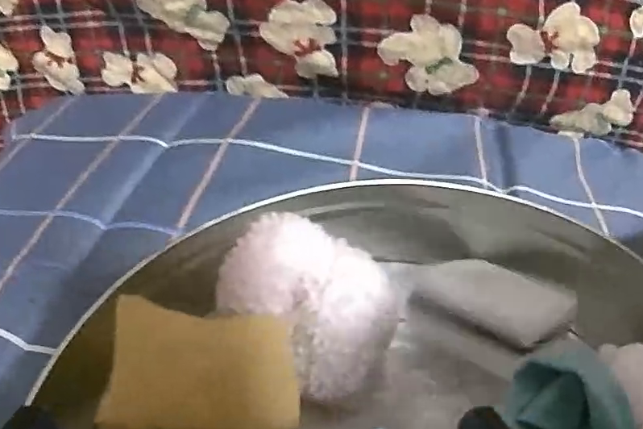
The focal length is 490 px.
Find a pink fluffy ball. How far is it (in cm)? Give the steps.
Position in the image: (309, 305)
Opposite edges: (244, 232), (380, 371)
Apparent span = sqrt((380 - 244)**2 + (371 - 232)**2) = 194 px
Physical span ~ 6.5 cm
Distance = focal length * physical span / apparent span = 490 * 6.5 / 194 = 16.4 cm
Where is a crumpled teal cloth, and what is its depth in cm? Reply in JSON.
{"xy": [582, 423], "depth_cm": 12.6}
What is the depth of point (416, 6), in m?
0.292
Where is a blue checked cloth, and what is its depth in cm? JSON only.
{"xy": [11, 237], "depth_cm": 28.6}
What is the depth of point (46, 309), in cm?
24.2
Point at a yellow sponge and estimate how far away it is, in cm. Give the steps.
Position in the image: (200, 383)
Opposite edges: (109, 376), (300, 405)
Apparent span = sqrt((300 - 109)**2 + (405 - 376)**2) = 193 px
Physical span ~ 5.6 cm
Distance = focal length * physical span / apparent span = 490 * 5.6 / 193 = 14.2 cm
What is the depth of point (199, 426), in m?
0.130
